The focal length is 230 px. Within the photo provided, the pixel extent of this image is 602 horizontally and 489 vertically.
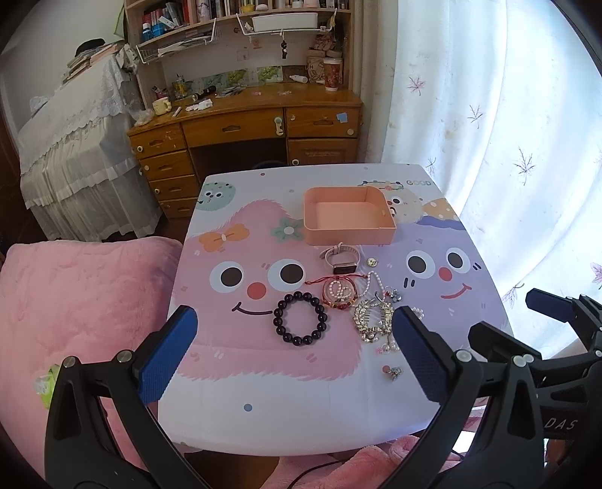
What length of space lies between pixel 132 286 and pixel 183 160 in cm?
76.2

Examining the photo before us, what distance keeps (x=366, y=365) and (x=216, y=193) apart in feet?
1.736

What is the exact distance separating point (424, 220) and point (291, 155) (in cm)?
76.9

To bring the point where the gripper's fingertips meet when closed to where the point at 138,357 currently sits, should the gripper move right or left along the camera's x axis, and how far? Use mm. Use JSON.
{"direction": "left", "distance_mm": 60}

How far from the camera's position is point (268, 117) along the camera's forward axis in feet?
3.058

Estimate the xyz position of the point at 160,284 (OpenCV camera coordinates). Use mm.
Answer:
(-410, 147, 609)

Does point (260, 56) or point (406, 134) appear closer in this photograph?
point (406, 134)

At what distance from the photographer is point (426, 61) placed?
44.1 cm

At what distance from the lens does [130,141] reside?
93.4 centimetres

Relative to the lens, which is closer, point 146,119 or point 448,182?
point 448,182

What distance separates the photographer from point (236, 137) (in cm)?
100.3

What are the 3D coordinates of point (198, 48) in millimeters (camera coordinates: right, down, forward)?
(-612, -1186, 1000)

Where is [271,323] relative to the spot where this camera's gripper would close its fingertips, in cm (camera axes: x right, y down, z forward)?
(-3.9, 10.8, 22.9)

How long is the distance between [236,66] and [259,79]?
0.607 feet

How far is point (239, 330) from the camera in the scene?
13.85 inches

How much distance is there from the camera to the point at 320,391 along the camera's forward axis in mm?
282

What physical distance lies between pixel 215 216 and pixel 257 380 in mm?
380

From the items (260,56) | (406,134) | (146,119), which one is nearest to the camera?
(406,134)

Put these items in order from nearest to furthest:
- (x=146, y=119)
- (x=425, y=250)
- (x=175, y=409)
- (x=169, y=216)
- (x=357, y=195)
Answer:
(x=175, y=409)
(x=425, y=250)
(x=357, y=195)
(x=146, y=119)
(x=169, y=216)

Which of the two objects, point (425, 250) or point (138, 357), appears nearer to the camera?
point (138, 357)

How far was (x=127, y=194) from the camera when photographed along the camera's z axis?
1095 mm

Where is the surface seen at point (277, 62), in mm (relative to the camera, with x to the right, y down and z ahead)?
(-112, -1083, 1145)

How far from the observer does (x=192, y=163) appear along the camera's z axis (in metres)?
1.096

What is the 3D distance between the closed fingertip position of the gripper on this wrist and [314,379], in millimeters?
246

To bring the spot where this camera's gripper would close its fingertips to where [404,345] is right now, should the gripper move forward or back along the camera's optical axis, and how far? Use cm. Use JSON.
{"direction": "back", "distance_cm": 3.7}

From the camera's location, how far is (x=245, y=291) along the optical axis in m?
0.400

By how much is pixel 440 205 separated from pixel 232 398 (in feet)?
2.069
